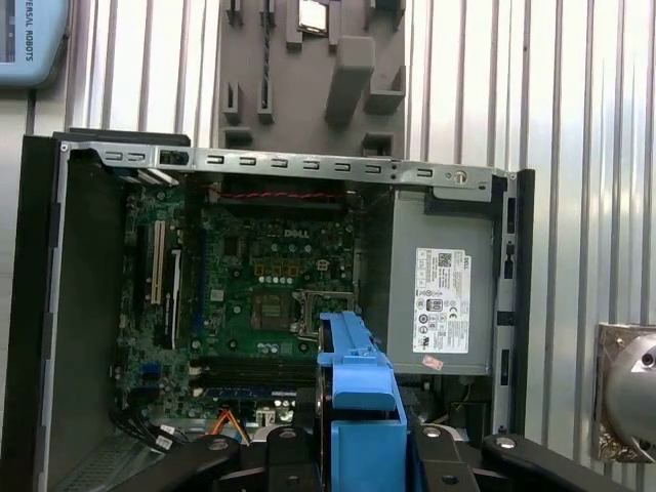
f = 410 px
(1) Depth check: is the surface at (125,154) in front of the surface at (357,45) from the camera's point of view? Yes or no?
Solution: yes
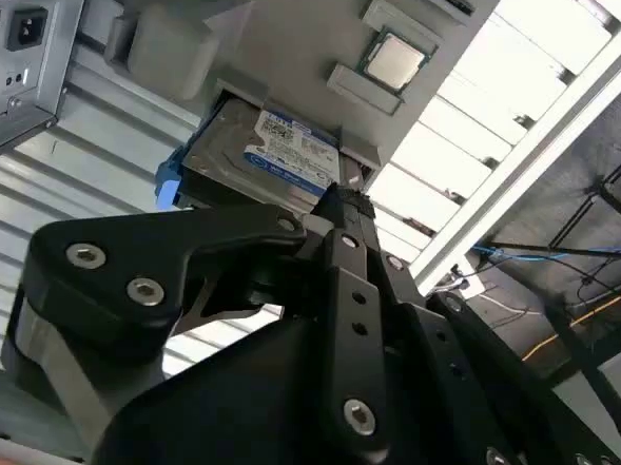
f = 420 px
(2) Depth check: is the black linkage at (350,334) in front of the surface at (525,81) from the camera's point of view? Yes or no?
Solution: yes
